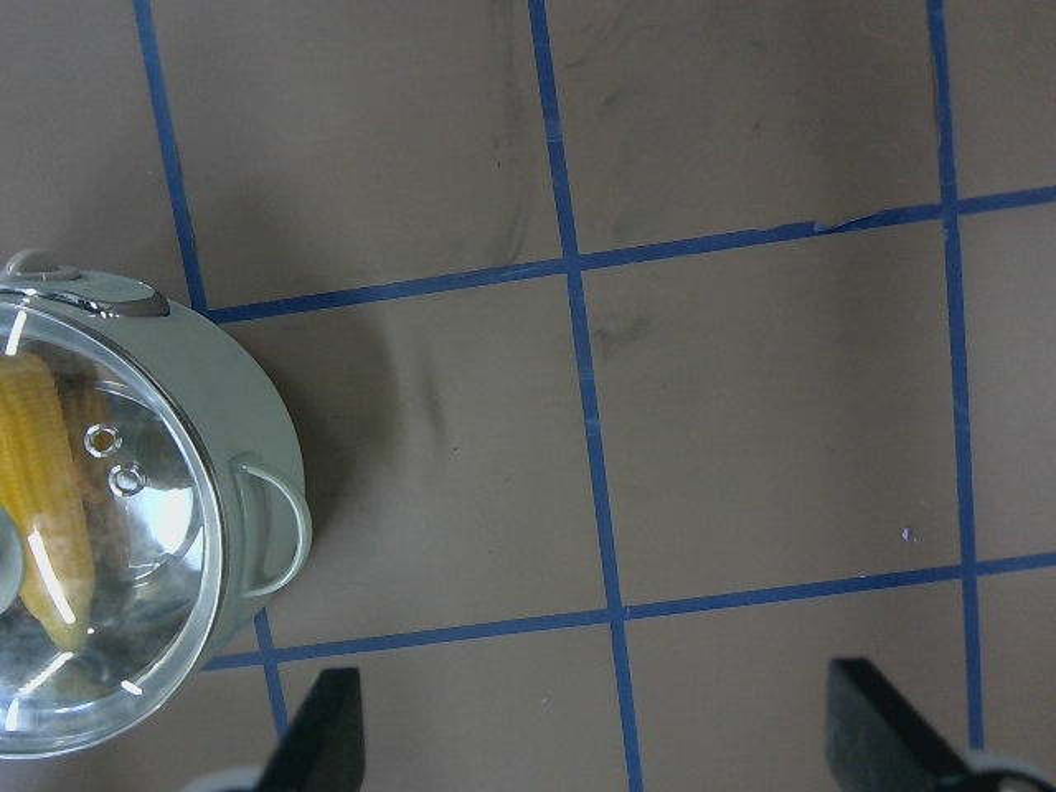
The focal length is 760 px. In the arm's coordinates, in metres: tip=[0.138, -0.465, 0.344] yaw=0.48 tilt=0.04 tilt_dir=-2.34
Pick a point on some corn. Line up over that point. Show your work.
Corn: at (38, 474)
Going straight down, the gripper lands at: (571, 428)
Error right in the picture ≈ -0.301 m
Error up in the picture ≈ -0.009 m
Picture right, in the arm's axes = (cos(yaw), sin(yaw)) = (cos(0.48), sin(0.48)) = (0.887, 0.462)
Picture up, in the arm's axes = (-sin(yaw), cos(yaw)) = (-0.462, 0.887)
Move = error right · picture right + error up · picture up = -0.301 · (0.887, 0.462) + (-0.009) · (-0.462, 0.887) = (-0.263, -0.147) m
New position = tip + move = (0.138, -0.465) + (-0.263, -0.147) = (-0.125, -0.612) m
Length of the move = √((-0.263)² + (-0.147)²) = 0.301 m
Lined up before the move (within 0.02 m)? 0.301 ≥ 0.02, so no
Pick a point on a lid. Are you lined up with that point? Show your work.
Lid: at (111, 565)
Going straight down, the gripper lands at: (571, 428)
Error right in the picture ≈ -0.280 m
Error up in the picture ≈ -0.071 m
Picture right, in the arm's axes = (cos(yaw), sin(yaw)) = (cos(0.48), sin(0.48)) = (0.887, 0.462)
Picture up, in the arm's axes = (-sin(yaw), cos(yaw)) = (-0.462, 0.887)
Move = error right · picture right + error up · picture up = -0.280 · (0.887, 0.462) + (-0.071) · (-0.462, 0.887) = (-0.216, -0.192) m
New position = tip + move = (0.138, -0.465) + (-0.216, -0.192) = (-0.078, -0.657) m
Length of the move = √((-0.216)² + (-0.192)²) = 0.289 m
Lined up (within 0.02 m)? 0.289 ≥ 0.02, so no
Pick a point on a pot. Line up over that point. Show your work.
Pot: at (155, 520)
Going straight down, the gripper lands at: (571, 428)
Error right in the picture ≈ -0.258 m
Error up in the picture ≈ -0.047 m
Picture right, in the arm's axes = (cos(yaw), sin(yaw)) = (cos(0.48), sin(0.48)) = (0.887, 0.462)
Picture up, in the arm's axes = (-sin(yaw), cos(yaw)) = (-0.462, 0.887)
Move = error right · picture right + error up · picture up = -0.258 · (0.887, 0.462) + (-0.047) · (-0.462, 0.887) = (-0.207, -0.161) m
New position = tip + move = (0.138, -0.465) + (-0.207, -0.161) = (-0.069, -0.626) m
Length of the move = √((-0.207)² + (-0.161)²) = 0.262 m
Lined up before the move (within 0.02 m)? 0.262 ≥ 0.02, so no
